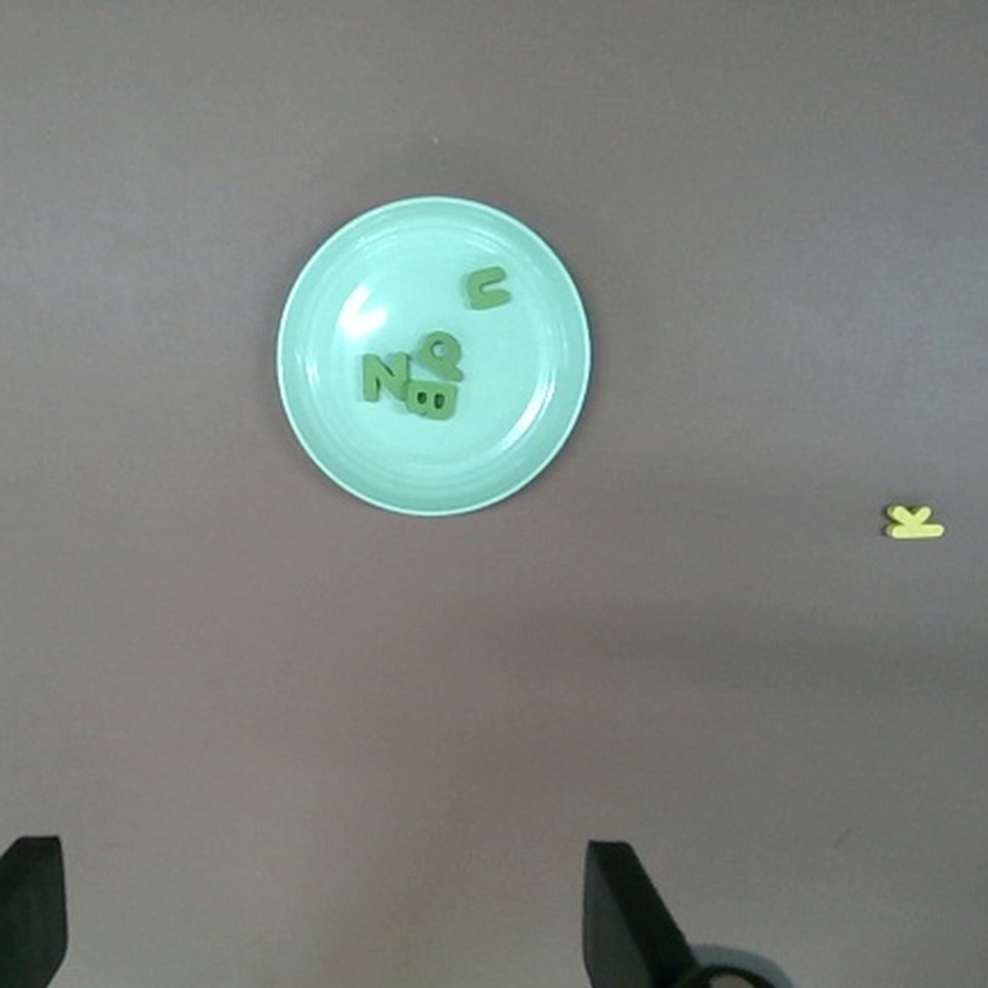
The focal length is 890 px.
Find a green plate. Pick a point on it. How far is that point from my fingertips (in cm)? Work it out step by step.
Where the fingertips would meet: at (323, 891), depth ≈ 16.4 cm
Green plate: at (434, 331), depth ≈ 57.9 cm
Ahead = object depth - fingertip depth = 57.9 - 16.4 = 41.5 cm
Right of the fingertips ≈ 4.7 cm
Down from the fingertips ≈ -21.0 cm
Distance = √(ahead² + right² + down²) = √(41.5² + 4.7² + (-21.0)²) = 46.7 cm
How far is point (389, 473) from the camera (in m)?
0.597
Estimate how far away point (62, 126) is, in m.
0.569
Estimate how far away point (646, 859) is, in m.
0.660
